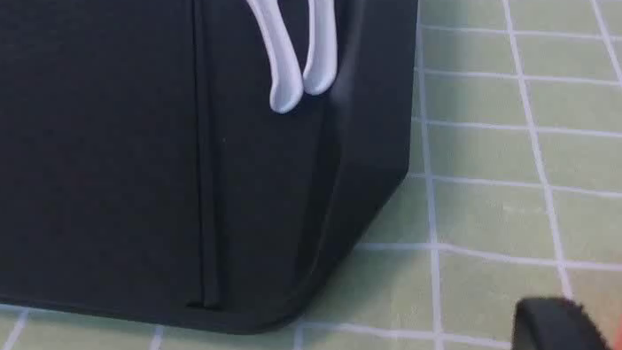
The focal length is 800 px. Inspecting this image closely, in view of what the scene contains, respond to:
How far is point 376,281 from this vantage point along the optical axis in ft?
0.945

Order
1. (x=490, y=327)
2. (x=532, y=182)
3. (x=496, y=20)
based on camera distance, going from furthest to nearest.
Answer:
(x=496, y=20)
(x=532, y=182)
(x=490, y=327)

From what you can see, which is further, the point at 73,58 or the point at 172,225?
the point at 73,58

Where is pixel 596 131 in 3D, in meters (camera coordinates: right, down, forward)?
(0.124, -0.019, 0.357)

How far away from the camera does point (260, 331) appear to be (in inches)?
10.45

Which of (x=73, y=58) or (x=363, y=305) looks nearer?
(x=363, y=305)

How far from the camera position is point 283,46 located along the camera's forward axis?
1.198 feet

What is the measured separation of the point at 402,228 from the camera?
30.7cm

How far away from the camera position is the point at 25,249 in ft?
0.945

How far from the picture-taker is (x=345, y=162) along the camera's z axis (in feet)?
0.973

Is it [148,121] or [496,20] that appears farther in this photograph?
[496,20]

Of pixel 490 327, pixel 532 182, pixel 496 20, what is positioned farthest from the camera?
pixel 496 20

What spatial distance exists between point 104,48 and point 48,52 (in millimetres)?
26

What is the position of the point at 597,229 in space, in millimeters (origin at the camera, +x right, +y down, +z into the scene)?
(109, 21, 314)

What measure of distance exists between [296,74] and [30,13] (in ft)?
0.467

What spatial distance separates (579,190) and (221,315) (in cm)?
15.5

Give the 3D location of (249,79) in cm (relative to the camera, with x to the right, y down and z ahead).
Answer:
(-2.8, -4.4, 36.5)

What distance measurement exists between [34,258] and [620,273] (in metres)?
0.211

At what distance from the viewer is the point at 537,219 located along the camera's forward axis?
0.315m

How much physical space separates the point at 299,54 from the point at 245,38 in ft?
0.100

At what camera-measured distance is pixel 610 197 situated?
12.89 inches

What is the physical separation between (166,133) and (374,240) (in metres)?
0.100

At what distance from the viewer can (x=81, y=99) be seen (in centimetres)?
34.9
